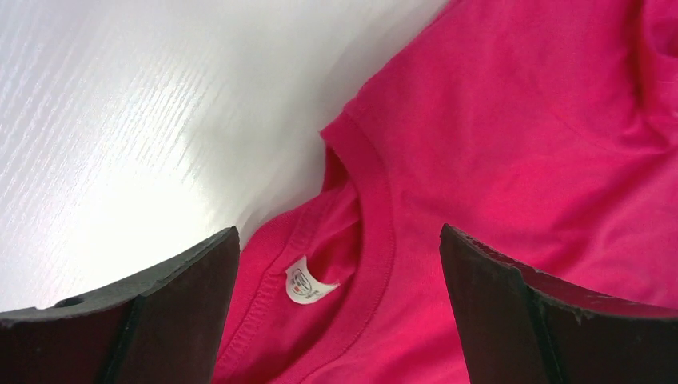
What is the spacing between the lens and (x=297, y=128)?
0.179 metres

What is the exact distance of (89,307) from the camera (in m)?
0.069

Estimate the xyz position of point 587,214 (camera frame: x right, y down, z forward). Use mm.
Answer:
(169, 14, 240)

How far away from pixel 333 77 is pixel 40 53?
126mm

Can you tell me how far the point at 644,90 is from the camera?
22.0 cm

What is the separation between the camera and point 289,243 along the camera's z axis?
186 millimetres

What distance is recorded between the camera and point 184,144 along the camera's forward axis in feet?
0.548

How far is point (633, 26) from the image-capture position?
20.8 centimetres

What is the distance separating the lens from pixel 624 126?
22.6 cm

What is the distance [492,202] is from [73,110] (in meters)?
0.227

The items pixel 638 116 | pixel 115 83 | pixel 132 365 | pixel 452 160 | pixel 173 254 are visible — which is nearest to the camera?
pixel 132 365

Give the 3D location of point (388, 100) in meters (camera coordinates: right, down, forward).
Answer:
(0.022, -0.048, 0.176)

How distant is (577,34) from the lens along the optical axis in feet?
0.649

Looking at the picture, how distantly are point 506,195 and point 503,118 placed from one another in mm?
50

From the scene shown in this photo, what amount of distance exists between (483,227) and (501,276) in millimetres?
136

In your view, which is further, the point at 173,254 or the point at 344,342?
the point at 344,342

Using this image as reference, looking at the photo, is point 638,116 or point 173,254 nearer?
point 173,254
